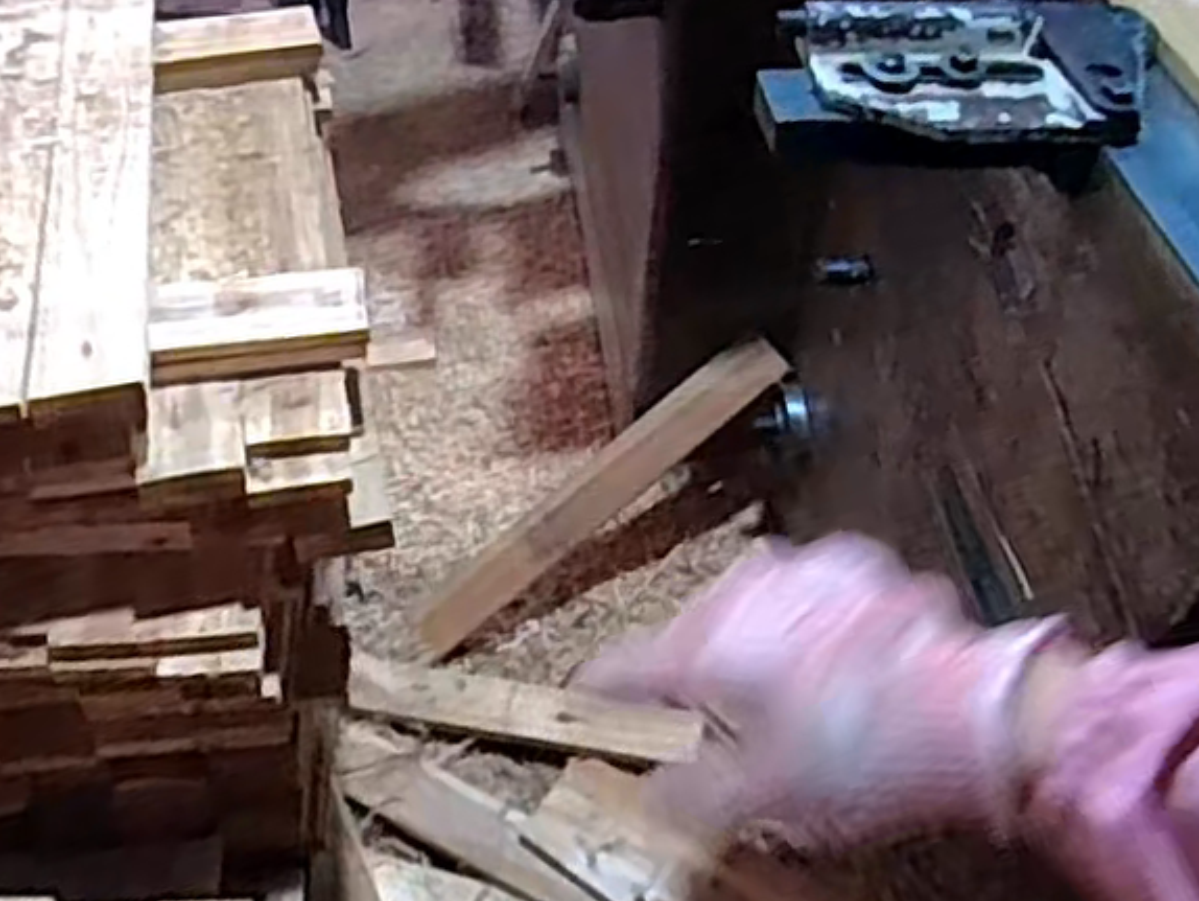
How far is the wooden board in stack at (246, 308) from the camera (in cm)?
84.0
